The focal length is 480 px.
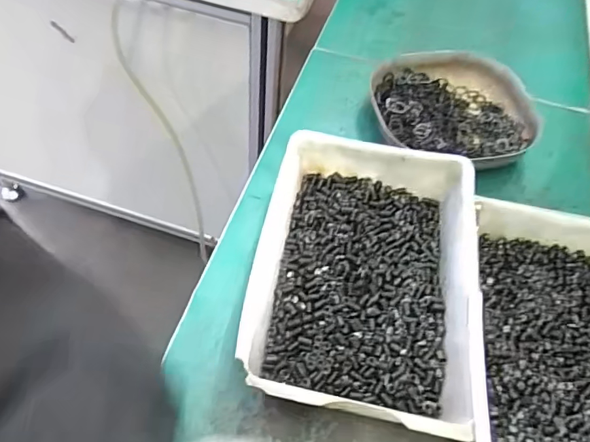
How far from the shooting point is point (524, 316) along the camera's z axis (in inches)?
12.71

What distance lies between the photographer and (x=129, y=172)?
96.6 centimetres

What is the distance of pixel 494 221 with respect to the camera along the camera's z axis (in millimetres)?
352

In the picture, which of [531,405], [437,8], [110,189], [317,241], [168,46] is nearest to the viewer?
[531,405]

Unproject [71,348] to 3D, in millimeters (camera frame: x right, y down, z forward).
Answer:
(-97, 55, 207)

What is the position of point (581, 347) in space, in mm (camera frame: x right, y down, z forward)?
(192, 85, 319)

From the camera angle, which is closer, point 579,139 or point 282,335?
point 282,335

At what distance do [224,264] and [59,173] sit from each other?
77.5 cm

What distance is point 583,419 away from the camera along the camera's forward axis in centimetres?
29.0

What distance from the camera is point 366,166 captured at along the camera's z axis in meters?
0.380

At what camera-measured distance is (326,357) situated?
305 mm

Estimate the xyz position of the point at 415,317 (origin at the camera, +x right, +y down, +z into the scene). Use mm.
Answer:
(81, 65, 323)

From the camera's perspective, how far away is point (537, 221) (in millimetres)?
344

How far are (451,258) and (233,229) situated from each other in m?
0.166

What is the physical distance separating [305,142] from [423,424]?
0.701ft

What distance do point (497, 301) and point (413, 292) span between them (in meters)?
0.055

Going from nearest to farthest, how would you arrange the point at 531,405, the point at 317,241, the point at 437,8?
the point at 531,405 < the point at 317,241 < the point at 437,8

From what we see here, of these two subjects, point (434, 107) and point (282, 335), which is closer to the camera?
point (282, 335)

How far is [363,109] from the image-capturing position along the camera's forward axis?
0.467 metres

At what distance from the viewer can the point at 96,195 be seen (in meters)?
1.037

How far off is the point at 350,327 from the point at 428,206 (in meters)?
0.130

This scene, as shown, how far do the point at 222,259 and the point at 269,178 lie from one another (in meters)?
0.091
